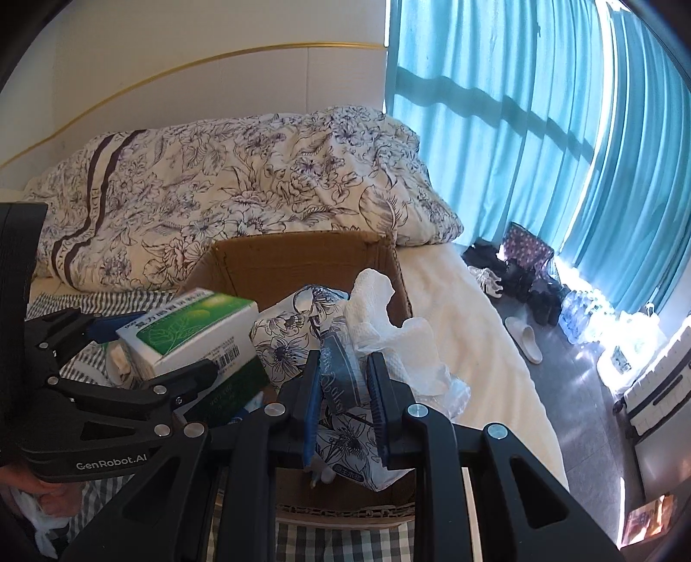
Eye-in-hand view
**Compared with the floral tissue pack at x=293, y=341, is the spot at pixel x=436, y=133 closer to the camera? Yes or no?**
No

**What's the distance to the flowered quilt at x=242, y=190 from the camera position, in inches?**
21.9 inches

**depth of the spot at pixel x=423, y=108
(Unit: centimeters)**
102.8 centimeters

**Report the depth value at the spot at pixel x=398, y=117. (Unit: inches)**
41.9 inches

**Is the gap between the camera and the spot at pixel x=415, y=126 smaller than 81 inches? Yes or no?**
Yes

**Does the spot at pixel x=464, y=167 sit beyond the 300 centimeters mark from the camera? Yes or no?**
No

